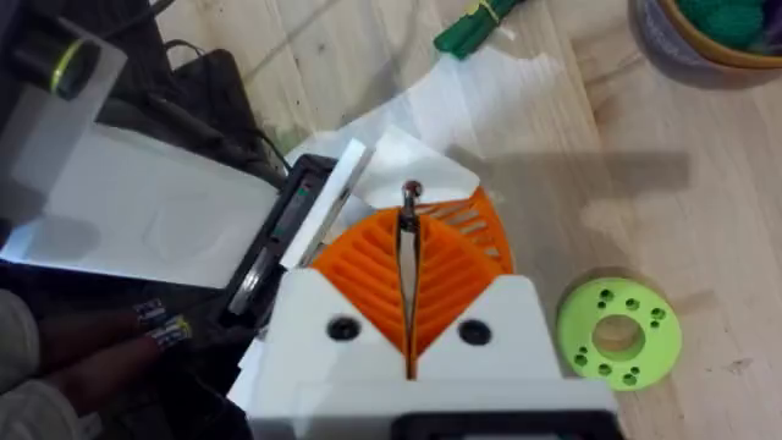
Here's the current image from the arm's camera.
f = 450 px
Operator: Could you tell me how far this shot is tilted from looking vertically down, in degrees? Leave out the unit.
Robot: 18
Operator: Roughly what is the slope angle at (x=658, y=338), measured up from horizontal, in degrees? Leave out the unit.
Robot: 6
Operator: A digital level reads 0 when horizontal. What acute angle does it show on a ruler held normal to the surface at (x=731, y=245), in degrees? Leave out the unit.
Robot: 90
